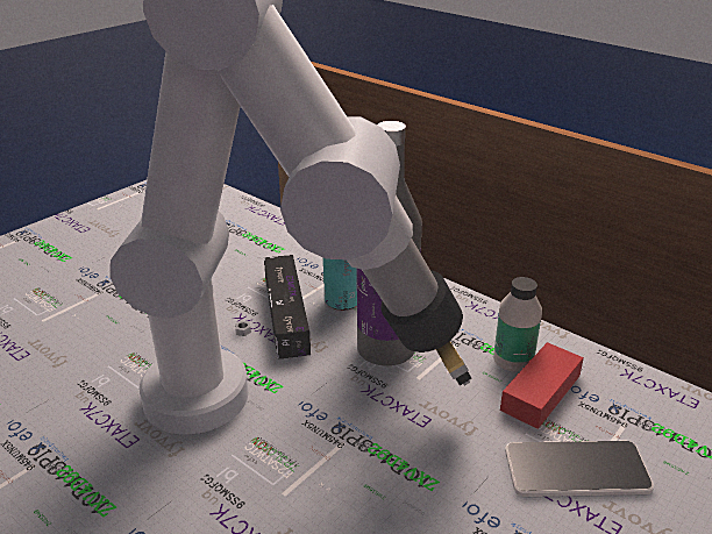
- Could you check if the box at (286, 307) is closer to the camera than 200 cm? Answer in JSON.
- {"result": true}
- Could you check if the phone at (577, 469) is closer to the camera than 40 cm? Answer in JSON.
- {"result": false}
- Could you check if the bottle at (518, 326) is closer to the camera than 64 cm? Answer in JSON.
- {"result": false}
- Could you check if the block at (541, 385) is closer to the camera than 100 cm? Answer in JSON.
- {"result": true}
- Could you check if the spot at (709, 296) is closer to the camera than 300 cm? Answer in JSON.
- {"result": true}
- Could you check if the spot at (632, 465) is closer to the camera than 200 cm? Answer in JSON.
- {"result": true}
